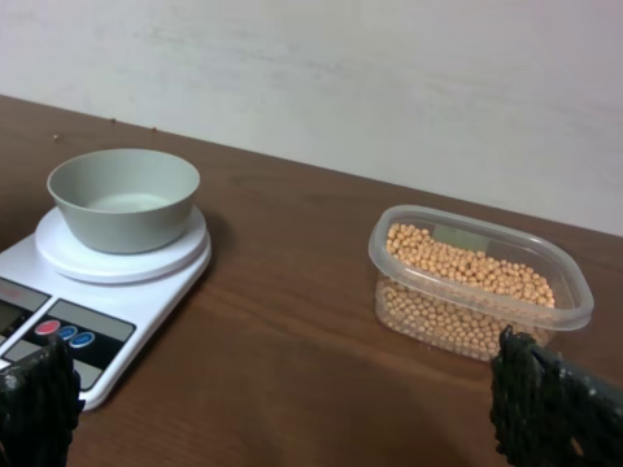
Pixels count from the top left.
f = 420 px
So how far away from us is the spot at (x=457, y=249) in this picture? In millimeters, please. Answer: 378 mm
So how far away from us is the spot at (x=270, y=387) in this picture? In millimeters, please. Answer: 282 mm
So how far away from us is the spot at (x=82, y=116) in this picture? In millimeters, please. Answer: 679 mm
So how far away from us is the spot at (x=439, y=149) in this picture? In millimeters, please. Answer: 587 mm
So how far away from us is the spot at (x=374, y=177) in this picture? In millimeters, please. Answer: 624 mm
